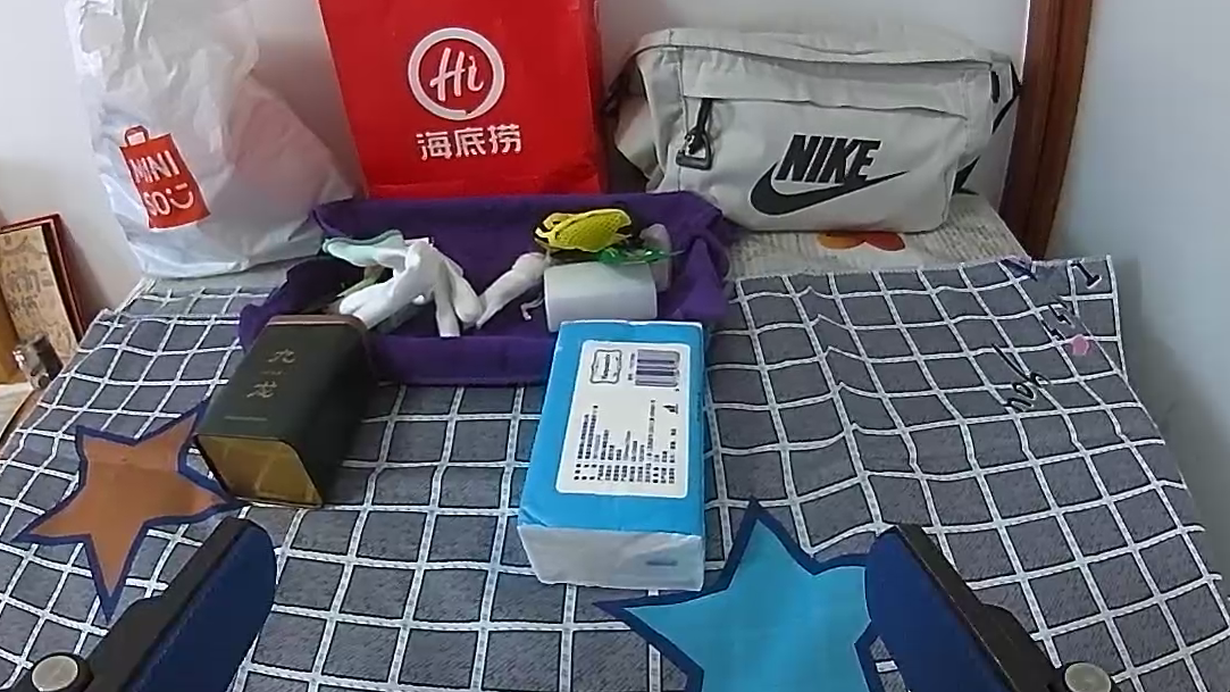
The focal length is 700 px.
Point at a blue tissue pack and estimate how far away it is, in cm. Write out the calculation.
Pixel: (624, 451)
Opposite edges: (529, 452), (706, 458)
Size in pixels = sqrt((706 - 529)^2 + (458 - 452)^2) = 177 px
Physical size: about 9.1 cm
Distance from the camera = focal length * physical size / size in pixels = 700 * 9.1 / 177 = 36.0 cm
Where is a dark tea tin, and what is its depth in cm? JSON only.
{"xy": [289, 411], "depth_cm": 38.8}
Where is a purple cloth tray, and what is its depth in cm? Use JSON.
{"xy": [468, 355], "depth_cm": 46.9}
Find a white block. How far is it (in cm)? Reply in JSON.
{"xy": [601, 298], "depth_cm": 50.0}
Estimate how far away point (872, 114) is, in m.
0.550
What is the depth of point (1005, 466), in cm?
37.3
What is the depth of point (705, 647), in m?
0.313
